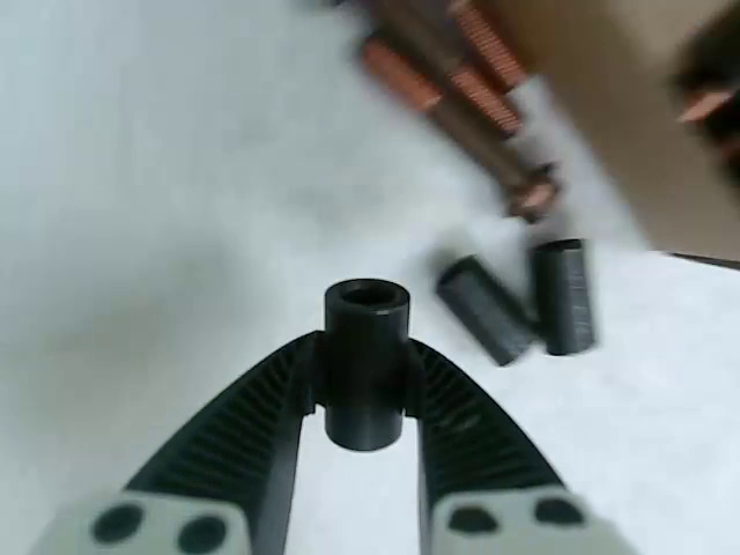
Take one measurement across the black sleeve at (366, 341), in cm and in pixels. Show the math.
Physical span ≈ 4.2 cm
Opposite edges: (366, 279), (366, 451)
Apparent span = 451 − 279 = 172 px
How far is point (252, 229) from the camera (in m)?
0.168
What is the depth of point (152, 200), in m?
0.166
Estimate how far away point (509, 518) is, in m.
0.074
